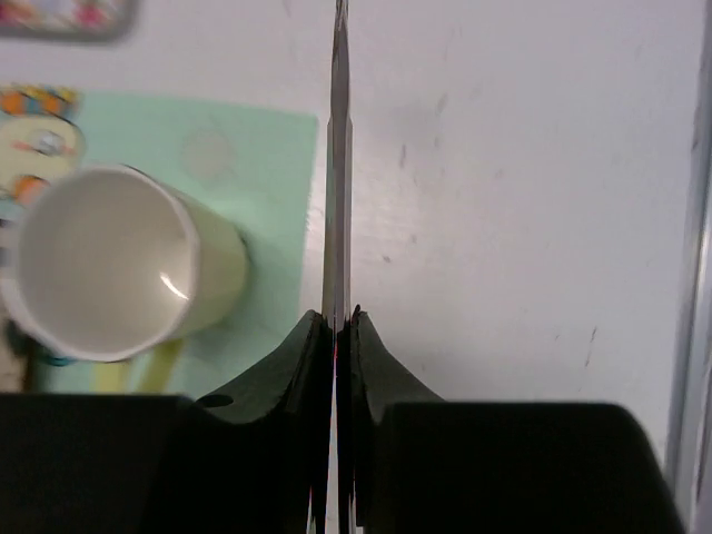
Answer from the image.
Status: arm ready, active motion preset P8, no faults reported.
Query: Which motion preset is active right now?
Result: The active motion preset is P8.
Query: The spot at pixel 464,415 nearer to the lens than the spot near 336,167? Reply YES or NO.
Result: YES.
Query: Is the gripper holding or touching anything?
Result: A slim, shiny metallic strip runs between the jaws, but it's hard to tell whether it is a held item or part of the gripper.
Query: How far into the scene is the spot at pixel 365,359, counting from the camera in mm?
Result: 100 millimeters or so.
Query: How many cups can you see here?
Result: There is one cup.
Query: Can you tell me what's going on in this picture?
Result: A dark gripper with a slim shiny metallic strip extending from between its jaws is over a scuffed white surface, with a pale cup on a green patterned mat to the left.
